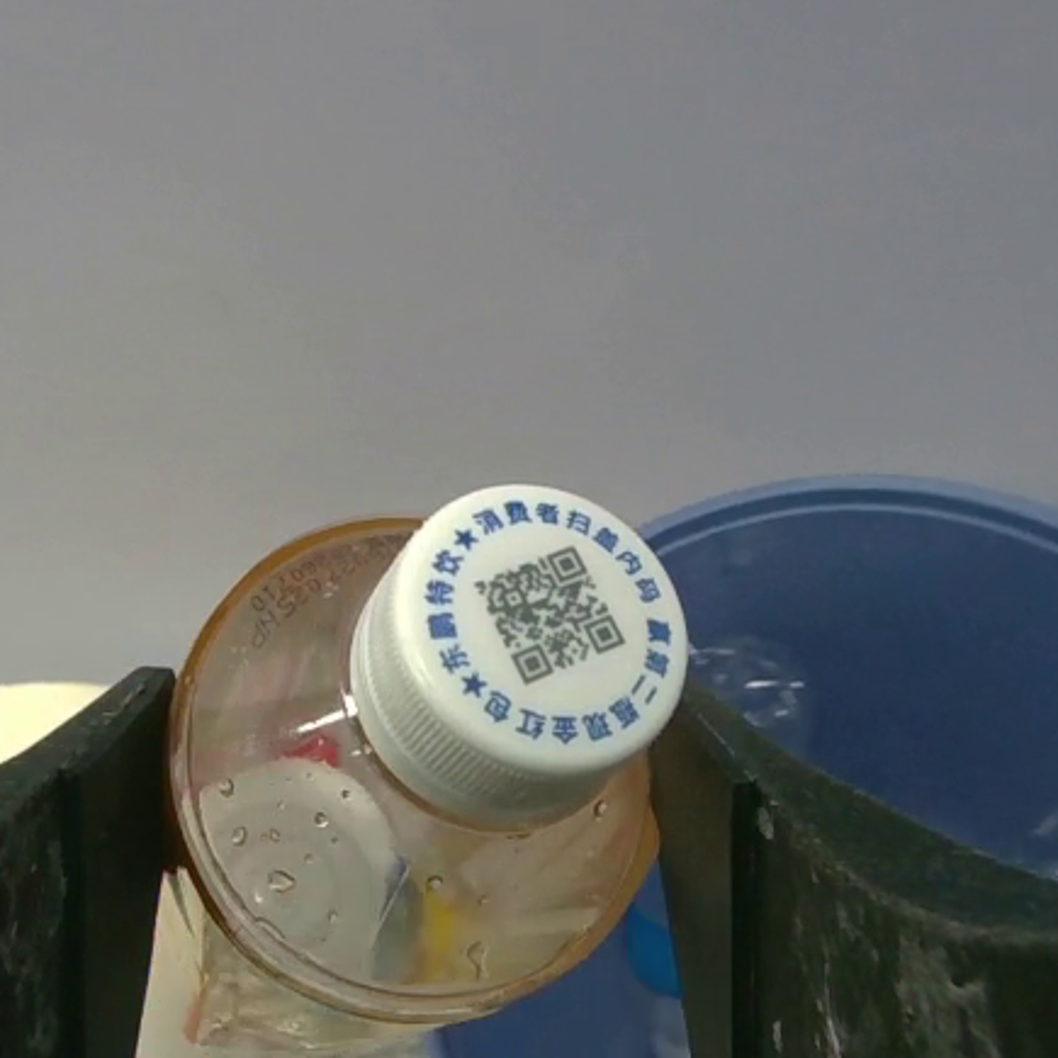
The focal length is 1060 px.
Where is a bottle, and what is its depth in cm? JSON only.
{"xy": [426, 699], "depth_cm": 9.6}
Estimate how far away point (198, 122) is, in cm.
38.3
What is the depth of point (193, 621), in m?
0.690
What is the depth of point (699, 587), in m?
0.372
